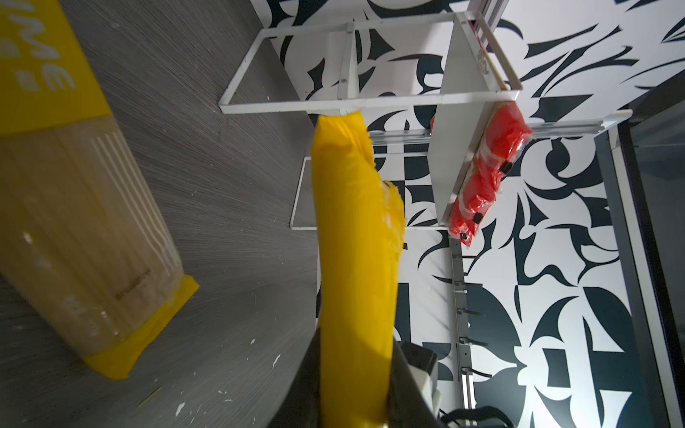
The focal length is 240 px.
the red-ended spaghetti packet at pixel (x=507, y=131) depth estimate (meters): 0.256
the red-ended spaghetti packet at pixel (x=507, y=131) measured width (meters): 0.044
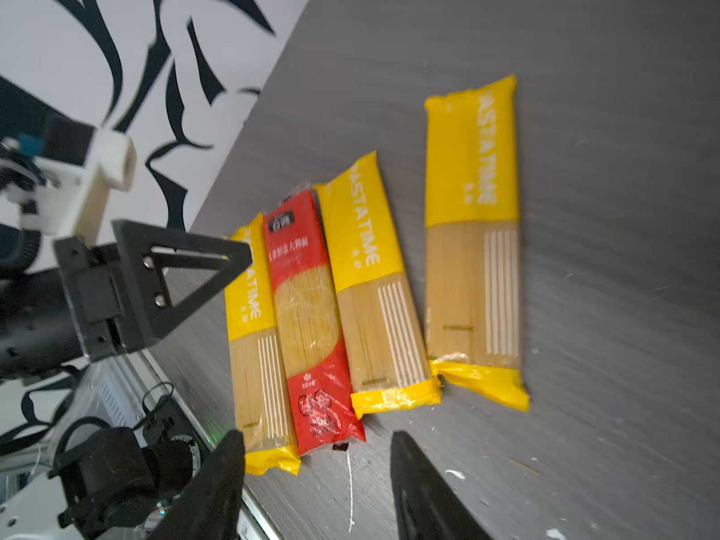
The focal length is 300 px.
the red-ended spaghetti packet at pixel (x=305, y=297) depth estimate (meters): 0.367
